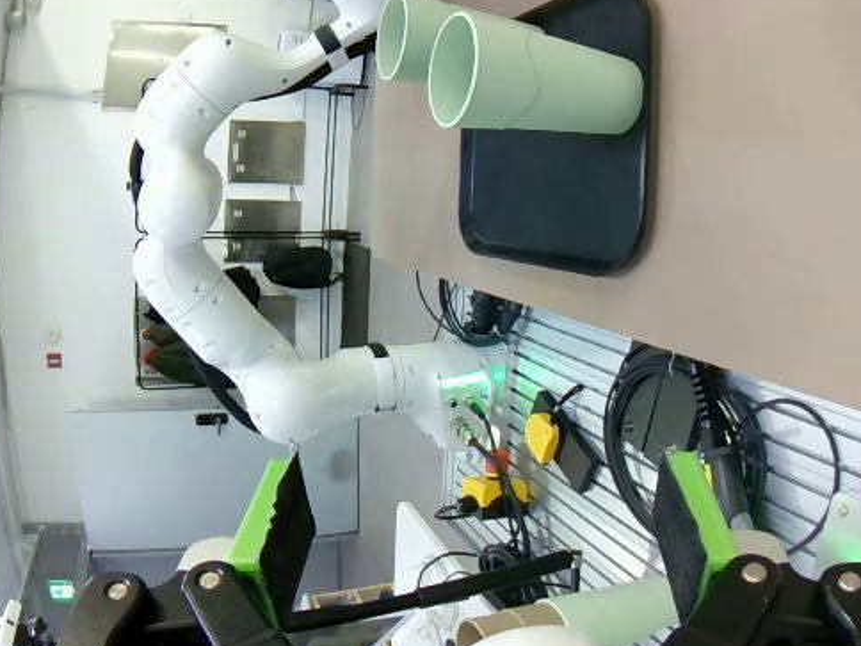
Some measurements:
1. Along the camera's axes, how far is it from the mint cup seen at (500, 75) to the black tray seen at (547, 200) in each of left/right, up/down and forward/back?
Right by 5.7 cm, down by 5.9 cm, forward by 20.6 cm.
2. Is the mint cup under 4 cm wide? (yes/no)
No.
